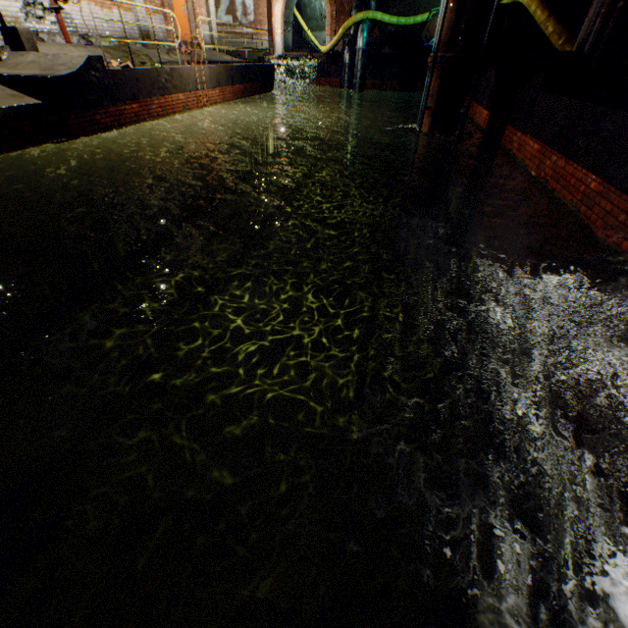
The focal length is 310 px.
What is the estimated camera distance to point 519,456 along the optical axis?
15.8ft

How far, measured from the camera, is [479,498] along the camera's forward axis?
185 inches

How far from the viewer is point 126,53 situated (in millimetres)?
9961

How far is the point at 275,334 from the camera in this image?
8.40 meters

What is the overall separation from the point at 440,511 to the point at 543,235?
15.4 feet

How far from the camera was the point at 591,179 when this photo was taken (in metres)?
4.23

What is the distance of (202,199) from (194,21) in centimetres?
822

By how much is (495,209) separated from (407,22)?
17258 mm

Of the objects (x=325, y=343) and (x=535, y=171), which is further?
(x=325, y=343)

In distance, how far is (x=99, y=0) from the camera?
31.1 feet

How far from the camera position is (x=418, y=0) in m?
19.3

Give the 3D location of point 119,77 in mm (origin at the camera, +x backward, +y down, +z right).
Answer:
(-7957, -6005, -4936)

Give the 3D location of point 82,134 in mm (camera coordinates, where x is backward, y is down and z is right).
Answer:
(-7344, -4188, -5405)

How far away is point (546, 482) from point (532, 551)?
84 cm

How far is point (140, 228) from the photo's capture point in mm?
9617

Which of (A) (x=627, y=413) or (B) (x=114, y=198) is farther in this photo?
(B) (x=114, y=198)

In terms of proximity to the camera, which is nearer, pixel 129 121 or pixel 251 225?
pixel 129 121

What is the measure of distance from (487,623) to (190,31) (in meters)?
20.0

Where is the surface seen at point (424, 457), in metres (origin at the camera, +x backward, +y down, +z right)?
(-5.42, 2.48, 1.90)

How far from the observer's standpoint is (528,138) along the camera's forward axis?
6.41 metres

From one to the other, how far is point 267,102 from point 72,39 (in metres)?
10.3

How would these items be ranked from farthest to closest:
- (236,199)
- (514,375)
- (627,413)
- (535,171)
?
(236,199) → (535,171) → (514,375) → (627,413)

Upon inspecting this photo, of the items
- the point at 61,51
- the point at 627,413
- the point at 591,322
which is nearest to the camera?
the point at 627,413
